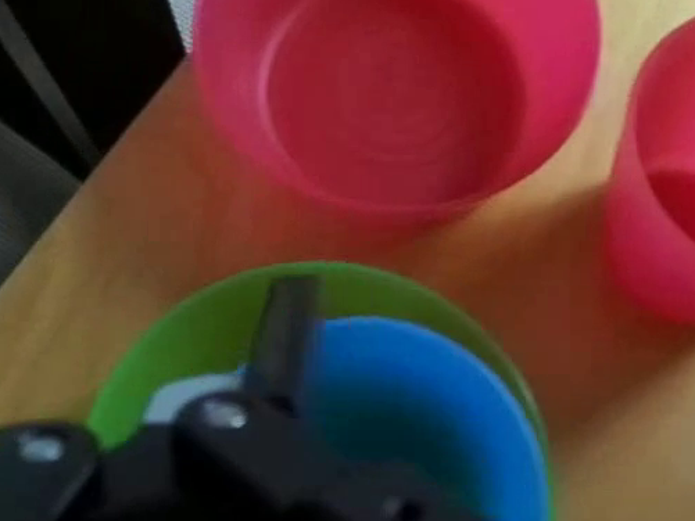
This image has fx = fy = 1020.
### What's the depth of pixel column 76, row 24 in this frame? Report lengths in m. Just the number.
0.620

### Depth estimate for the empty pink bowl at column 394, row 68, please. Report lengths in m. Just the number. It may not be in the frame, in which case answer "none".
0.335

